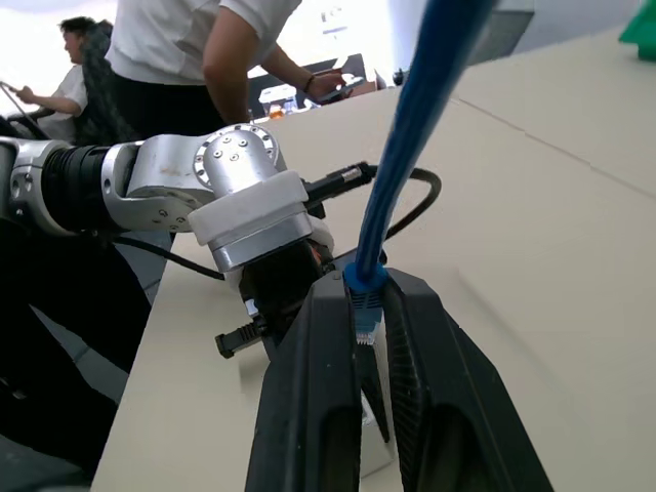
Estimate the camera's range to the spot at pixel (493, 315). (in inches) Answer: 9.5in
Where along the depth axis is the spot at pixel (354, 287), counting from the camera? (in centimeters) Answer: 9.2cm
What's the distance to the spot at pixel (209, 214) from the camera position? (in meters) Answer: 0.172m
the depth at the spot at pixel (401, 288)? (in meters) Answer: 0.081m
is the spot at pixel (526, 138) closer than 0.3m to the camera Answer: No
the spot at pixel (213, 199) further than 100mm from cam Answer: Yes
